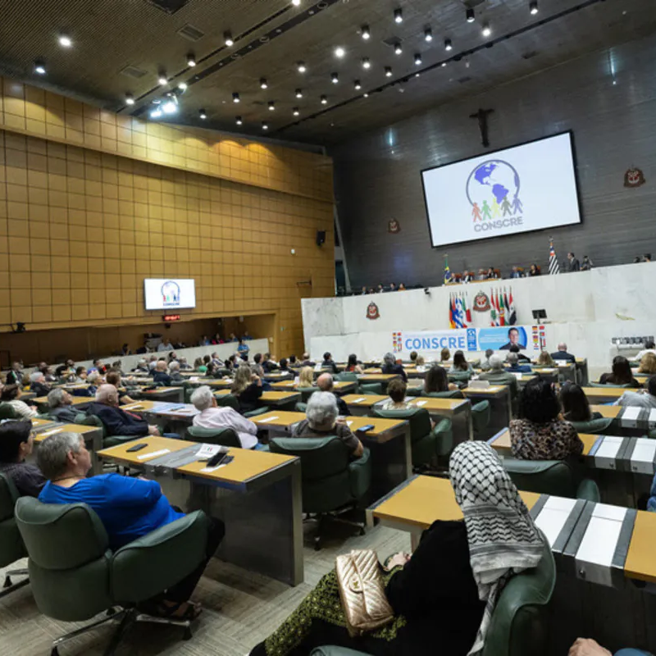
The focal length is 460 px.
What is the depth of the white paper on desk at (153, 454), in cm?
312.1
